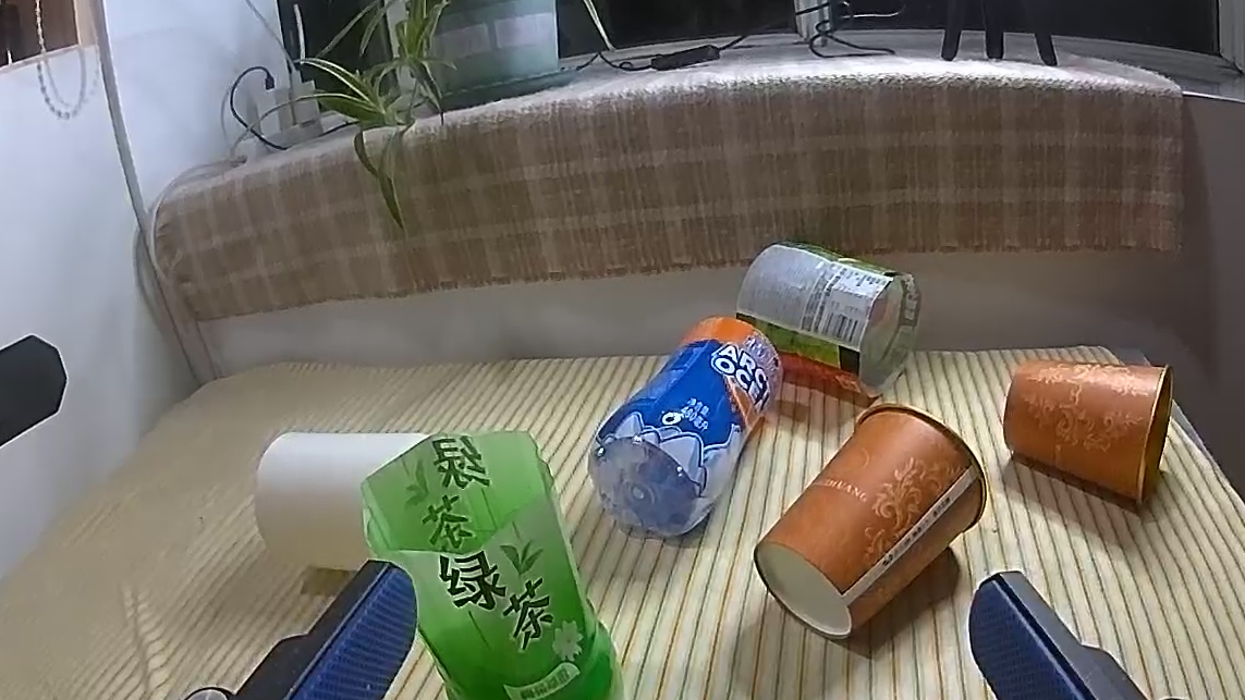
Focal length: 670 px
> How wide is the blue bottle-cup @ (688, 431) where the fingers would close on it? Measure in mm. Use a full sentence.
A gripper closing on the blue bottle-cup @ (688, 431) needs an opening of about 60 millimetres.
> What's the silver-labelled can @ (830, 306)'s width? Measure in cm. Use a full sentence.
From the image, the width of the silver-labelled can @ (830, 306) is estimated at 6.9 centimetres.
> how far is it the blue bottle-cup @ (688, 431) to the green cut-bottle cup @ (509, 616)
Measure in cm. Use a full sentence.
The Euclidean distance from the blue bottle-cup @ (688, 431) to the green cut-bottle cup @ (509, 616) measures 14.9 centimetres.
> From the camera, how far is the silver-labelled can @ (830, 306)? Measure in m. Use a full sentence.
From the lens, the silver-labelled can @ (830, 306) is about 0.394 metres away.
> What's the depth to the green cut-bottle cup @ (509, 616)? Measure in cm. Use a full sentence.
The depth of the green cut-bottle cup @ (509, 616) is 17.8 centimetres.
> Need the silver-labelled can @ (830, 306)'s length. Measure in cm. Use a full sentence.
Along its longest axis, the silver-labelled can @ (830, 306) measures 12.2 centimetres.
